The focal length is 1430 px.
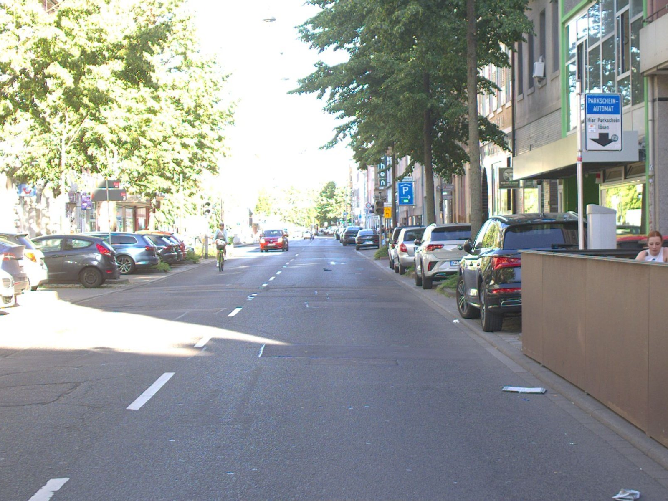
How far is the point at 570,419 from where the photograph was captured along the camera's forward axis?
37.8ft

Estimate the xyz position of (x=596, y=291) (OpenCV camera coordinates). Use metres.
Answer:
(2.35, 0.36, 12.80)

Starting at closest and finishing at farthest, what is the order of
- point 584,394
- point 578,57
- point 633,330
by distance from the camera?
1. point 633,330
2. point 584,394
3. point 578,57

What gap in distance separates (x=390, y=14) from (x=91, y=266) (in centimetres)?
1225

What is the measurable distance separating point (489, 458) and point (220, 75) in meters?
52.5

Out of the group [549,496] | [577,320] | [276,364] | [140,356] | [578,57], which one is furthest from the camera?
[578,57]

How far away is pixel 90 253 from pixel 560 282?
83.3 ft

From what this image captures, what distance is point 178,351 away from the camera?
1702cm

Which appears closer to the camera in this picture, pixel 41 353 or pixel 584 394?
pixel 584 394

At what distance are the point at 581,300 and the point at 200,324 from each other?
902 centimetres

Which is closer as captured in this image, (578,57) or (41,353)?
(41,353)

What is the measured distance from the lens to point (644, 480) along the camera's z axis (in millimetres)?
8792

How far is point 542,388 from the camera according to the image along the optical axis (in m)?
13.5

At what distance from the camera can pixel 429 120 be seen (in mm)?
43320

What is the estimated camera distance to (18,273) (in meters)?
25.5

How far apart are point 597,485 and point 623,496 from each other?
0.26 m

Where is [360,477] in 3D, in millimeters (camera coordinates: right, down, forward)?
(164, 1365, 8662)

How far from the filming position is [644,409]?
10720 mm

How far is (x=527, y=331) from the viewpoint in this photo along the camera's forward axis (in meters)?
19.8

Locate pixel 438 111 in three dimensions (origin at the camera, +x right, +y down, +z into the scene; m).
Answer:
(3.13, -4.15, 42.96)

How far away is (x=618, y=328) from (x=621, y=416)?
76cm

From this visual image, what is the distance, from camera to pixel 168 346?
17567 mm

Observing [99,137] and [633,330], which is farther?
[99,137]
